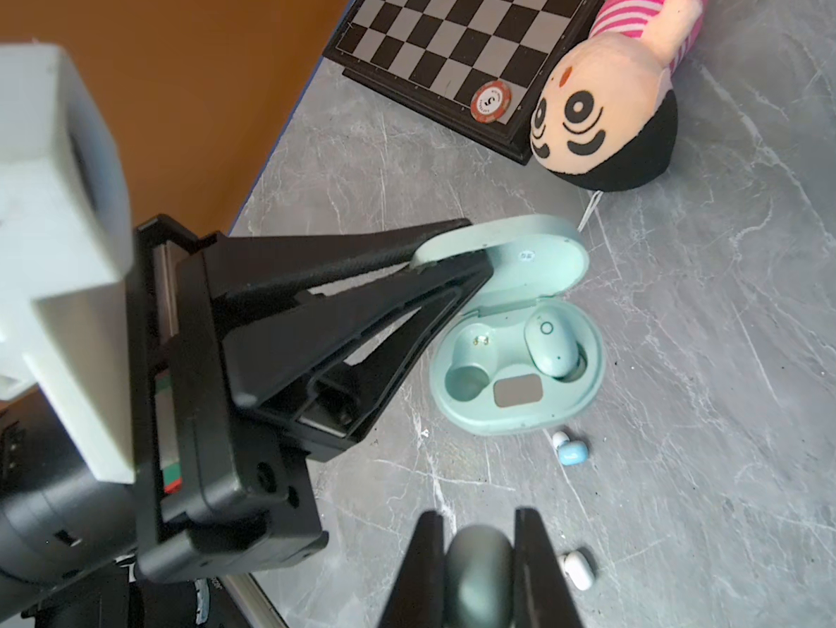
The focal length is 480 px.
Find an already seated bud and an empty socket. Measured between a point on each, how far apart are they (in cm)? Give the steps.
Already seated bud: at (551, 347), depth ≈ 15.1 cm
Empty socket: at (465, 382), depth ≈ 16.1 cm
Difference across the image ≈ 3.1 cm
Depth difference = 16.1 − 15.1 = 1.0 cm
Distance = √(difference across the image² + depth difference²) = √(3.1² + 1.0²) = 3.3 cm
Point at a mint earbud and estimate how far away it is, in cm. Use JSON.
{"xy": [477, 592], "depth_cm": 8.6}
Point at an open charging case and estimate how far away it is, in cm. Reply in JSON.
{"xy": [516, 411], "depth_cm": 15.0}
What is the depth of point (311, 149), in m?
0.602
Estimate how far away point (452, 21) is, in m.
0.497
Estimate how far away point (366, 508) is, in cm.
41.5
